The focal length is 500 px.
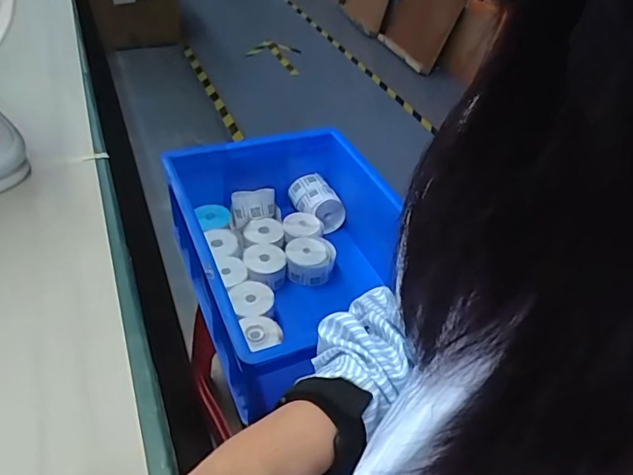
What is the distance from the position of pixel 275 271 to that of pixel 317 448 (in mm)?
459

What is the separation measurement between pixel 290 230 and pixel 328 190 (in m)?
0.105

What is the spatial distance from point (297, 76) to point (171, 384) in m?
1.726

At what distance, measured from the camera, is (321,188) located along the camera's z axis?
2.783 feet

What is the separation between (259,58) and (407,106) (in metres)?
0.730

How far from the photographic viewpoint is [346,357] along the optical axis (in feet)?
1.126

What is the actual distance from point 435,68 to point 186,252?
2.008m

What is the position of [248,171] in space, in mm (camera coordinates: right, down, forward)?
(-112, -109, 830)

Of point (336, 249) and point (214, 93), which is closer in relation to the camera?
point (336, 249)

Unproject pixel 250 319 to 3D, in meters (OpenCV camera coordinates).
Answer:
(-0.088, 0.109, 0.665)

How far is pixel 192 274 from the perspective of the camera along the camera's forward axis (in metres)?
0.775

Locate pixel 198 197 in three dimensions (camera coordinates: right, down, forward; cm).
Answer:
(-19.4, -6.6, 82.2)

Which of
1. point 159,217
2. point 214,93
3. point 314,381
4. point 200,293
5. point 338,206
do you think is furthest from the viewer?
point 214,93

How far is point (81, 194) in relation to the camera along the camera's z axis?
0.501 meters

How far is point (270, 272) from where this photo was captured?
2.413 feet

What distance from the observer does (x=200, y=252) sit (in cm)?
62.6

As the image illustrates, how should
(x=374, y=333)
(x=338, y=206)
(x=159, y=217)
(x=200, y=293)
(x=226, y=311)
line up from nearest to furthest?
(x=374, y=333) < (x=226, y=311) < (x=200, y=293) < (x=338, y=206) < (x=159, y=217)

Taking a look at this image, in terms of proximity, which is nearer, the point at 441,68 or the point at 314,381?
the point at 314,381

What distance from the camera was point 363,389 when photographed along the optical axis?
315mm

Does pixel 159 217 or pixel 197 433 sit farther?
pixel 159 217

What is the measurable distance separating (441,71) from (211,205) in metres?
1.915

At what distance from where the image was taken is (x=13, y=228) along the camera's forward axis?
1.503 ft

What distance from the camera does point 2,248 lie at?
45.1cm
